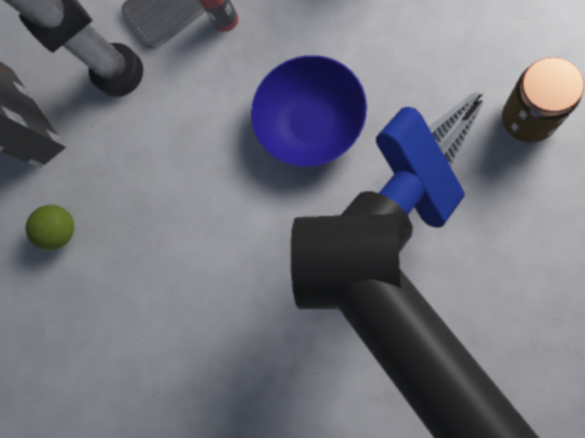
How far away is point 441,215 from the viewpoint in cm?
67.8

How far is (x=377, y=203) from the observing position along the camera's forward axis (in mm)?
610

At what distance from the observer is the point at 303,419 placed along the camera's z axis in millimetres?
819

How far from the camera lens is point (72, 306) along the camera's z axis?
0.900 m

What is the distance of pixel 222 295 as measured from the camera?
0.864 m

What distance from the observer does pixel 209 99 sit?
0.915 m

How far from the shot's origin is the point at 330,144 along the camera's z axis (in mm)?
862

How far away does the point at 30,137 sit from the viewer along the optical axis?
86.2cm

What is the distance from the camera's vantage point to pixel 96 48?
827mm
